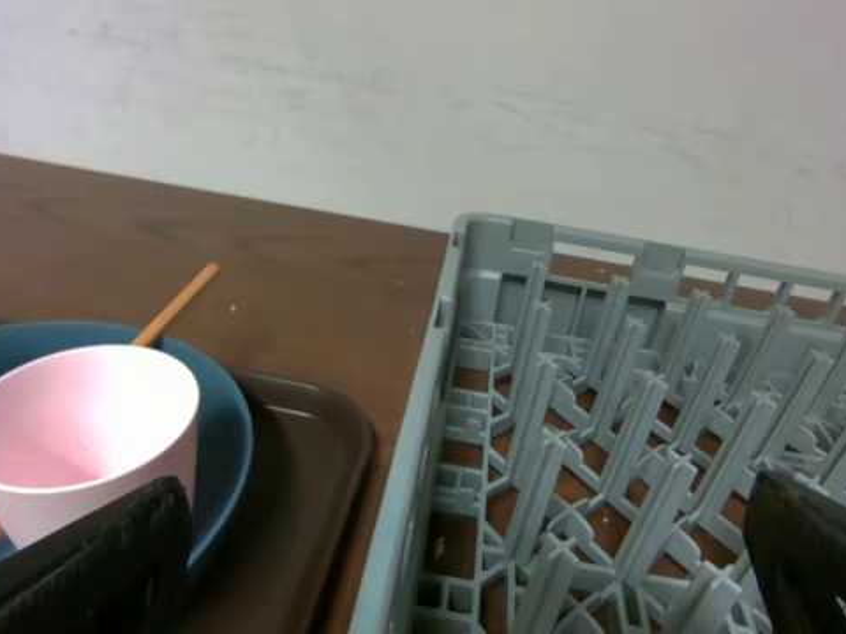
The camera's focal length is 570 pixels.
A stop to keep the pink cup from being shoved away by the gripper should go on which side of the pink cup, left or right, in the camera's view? Left.
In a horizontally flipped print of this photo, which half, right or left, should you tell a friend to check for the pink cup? Right.
